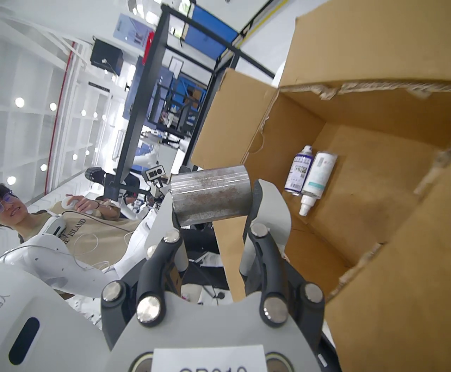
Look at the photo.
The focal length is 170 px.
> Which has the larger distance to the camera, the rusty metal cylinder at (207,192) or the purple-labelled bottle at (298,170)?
the purple-labelled bottle
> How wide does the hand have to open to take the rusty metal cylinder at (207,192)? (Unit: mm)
approximately 35 mm
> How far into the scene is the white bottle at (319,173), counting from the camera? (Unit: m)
approximately 0.345 m
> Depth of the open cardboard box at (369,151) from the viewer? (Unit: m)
approximately 0.291 m
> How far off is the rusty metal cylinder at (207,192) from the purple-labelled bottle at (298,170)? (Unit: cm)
approximately 33.5 cm
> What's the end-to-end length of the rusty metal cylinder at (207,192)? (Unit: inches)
approximately 1.9 in
